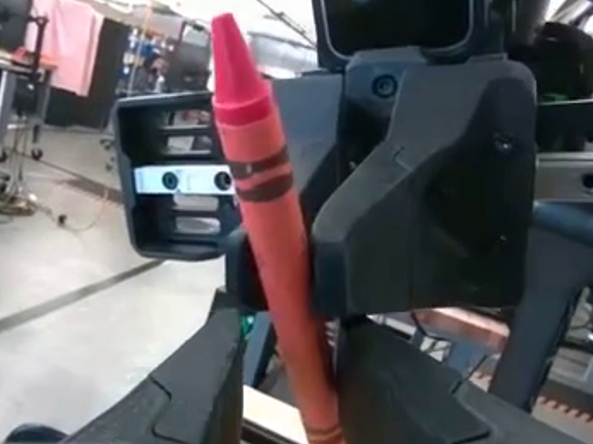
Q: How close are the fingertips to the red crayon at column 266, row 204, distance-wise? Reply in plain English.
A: Right now, the red crayon at column 266, row 204 is 0.037 meters from the gripper tips.
